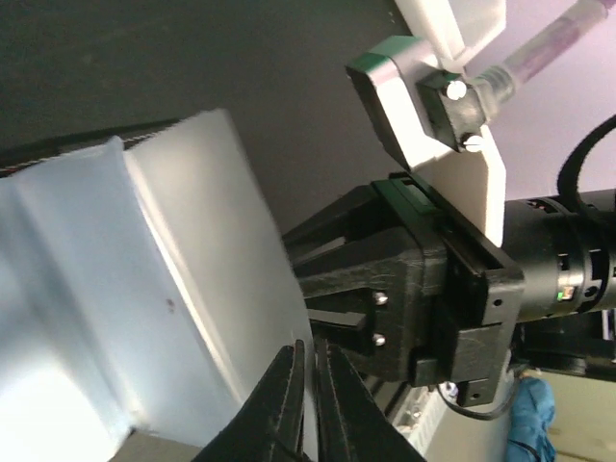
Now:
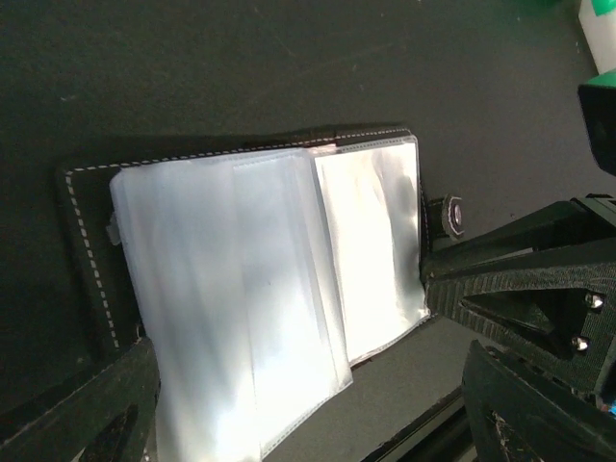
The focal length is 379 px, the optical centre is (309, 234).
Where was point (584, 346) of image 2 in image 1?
[382, 340]
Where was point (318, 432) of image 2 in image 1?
out of view
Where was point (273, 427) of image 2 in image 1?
out of view
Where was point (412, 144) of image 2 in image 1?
[189, 144]
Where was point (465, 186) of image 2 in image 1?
[276, 176]
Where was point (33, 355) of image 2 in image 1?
out of view
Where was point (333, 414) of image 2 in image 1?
out of view
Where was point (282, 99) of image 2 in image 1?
out of view
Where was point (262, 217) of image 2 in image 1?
out of view
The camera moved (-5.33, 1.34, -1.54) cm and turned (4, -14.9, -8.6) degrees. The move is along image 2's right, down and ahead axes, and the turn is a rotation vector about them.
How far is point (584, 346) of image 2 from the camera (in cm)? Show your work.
In image 1: (382, 340)
Lens distortion: small
Without the rotation = (382, 340) rotated by (-4, 14.9, 8.6) degrees = (474, 399)
Shift in x = 474 - 584 = -110 px
Pixels from centre = 474 - 309 = 165 px
Depth = (focal length * move right - pixels from centre * move ahead) / shift = (379 * (-5.33) - 165 * (-1.54)) / (-110) = (-2020.07 - (-254.1)) / (-110) = -1765.97 / (-110) = 16.1 cm
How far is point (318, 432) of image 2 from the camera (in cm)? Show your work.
In image 1: out of view, so can't triangulate
Estimated depth ≈ 16.1 cm
